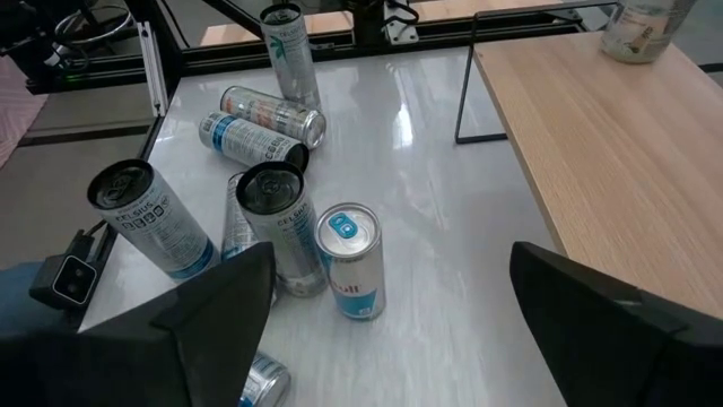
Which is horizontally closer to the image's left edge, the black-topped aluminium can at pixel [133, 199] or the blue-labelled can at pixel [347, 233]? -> the black-topped aluminium can
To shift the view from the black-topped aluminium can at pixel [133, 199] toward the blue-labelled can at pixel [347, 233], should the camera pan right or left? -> right
